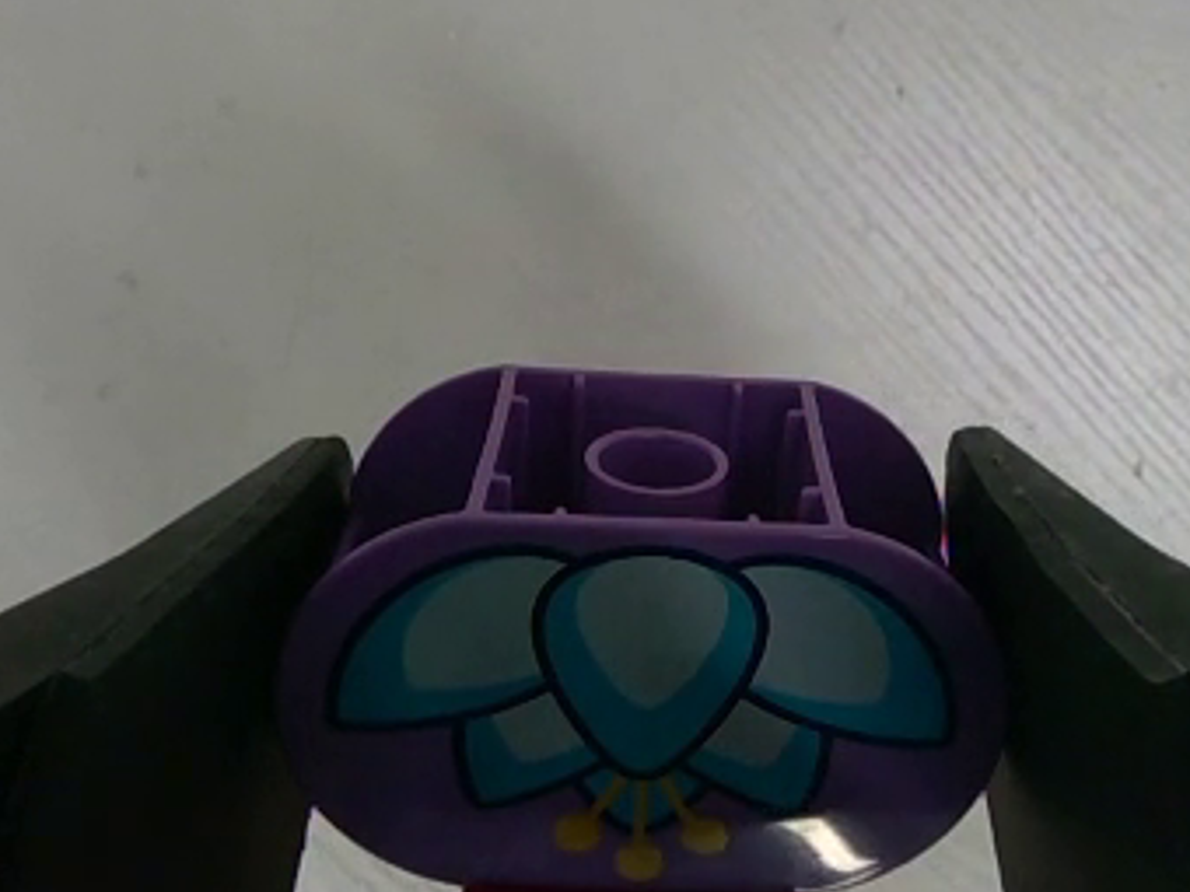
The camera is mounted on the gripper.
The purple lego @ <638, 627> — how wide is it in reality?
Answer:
5.8 cm
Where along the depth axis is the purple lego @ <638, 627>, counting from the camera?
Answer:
11.4 cm
